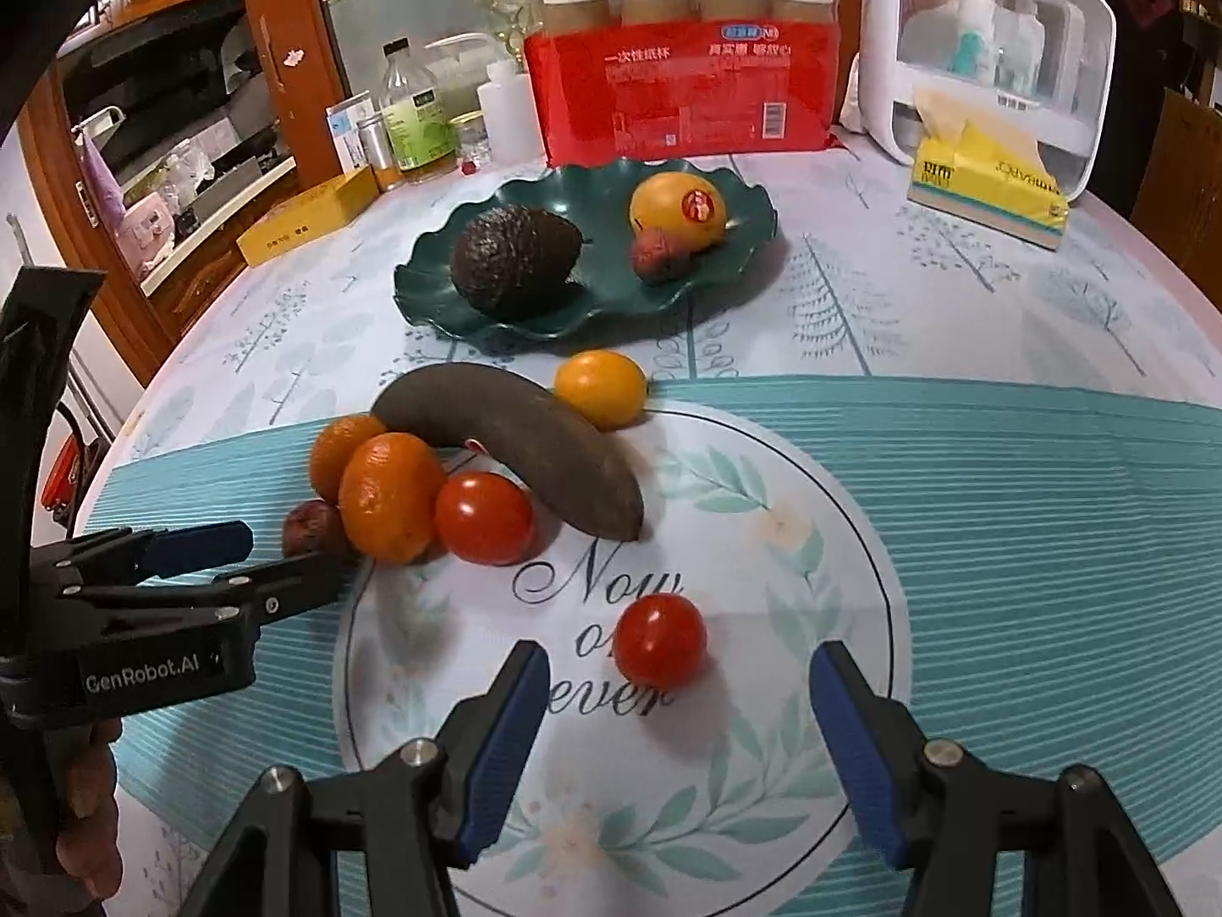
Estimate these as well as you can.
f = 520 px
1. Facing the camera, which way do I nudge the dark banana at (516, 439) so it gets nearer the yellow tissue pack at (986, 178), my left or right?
Left
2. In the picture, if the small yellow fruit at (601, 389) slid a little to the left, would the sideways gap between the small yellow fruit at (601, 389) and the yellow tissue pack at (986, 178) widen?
Yes
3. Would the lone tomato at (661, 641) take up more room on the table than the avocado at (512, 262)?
No
